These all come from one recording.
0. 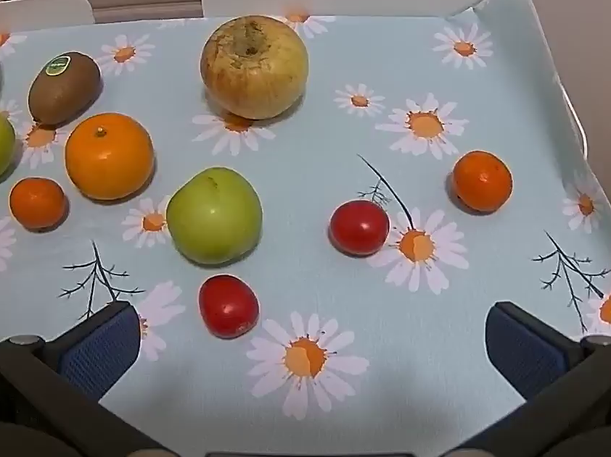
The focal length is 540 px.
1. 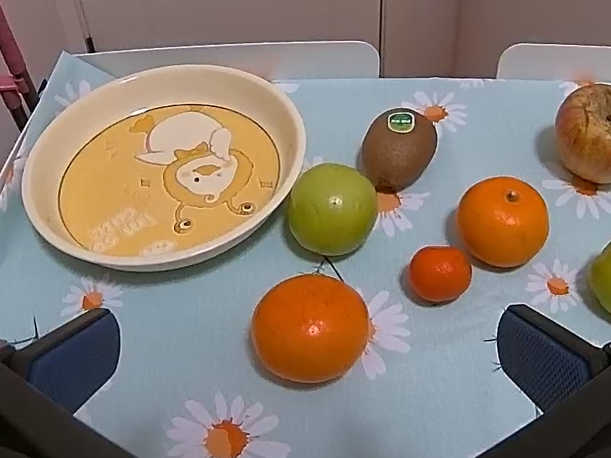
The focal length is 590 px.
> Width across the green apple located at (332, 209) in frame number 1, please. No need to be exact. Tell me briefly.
0.05 metres wide.
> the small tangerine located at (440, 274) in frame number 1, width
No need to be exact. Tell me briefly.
Maybe 0.04 metres.
